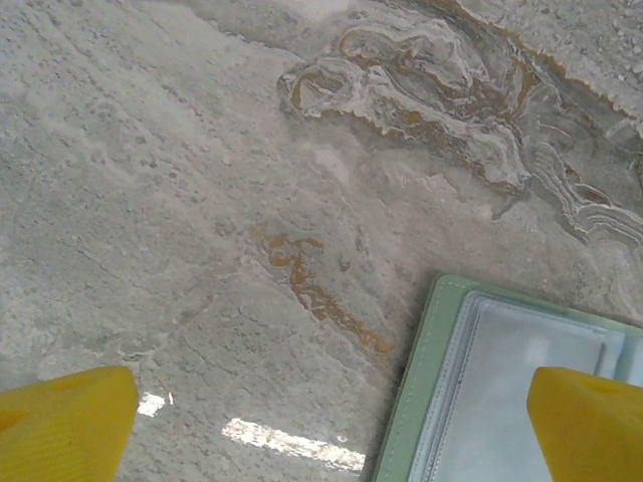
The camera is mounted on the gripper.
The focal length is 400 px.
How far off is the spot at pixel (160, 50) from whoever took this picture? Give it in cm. It's about 14.7 cm away.
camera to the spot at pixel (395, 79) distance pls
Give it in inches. Depth: 6.0 in.
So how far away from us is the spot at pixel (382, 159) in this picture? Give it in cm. 15.4 cm, roughly.
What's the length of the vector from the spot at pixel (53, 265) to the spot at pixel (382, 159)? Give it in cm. 13.1 cm or so.
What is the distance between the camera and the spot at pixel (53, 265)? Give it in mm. Somewhere near 146 mm.
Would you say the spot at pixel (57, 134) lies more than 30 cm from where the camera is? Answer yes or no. No.
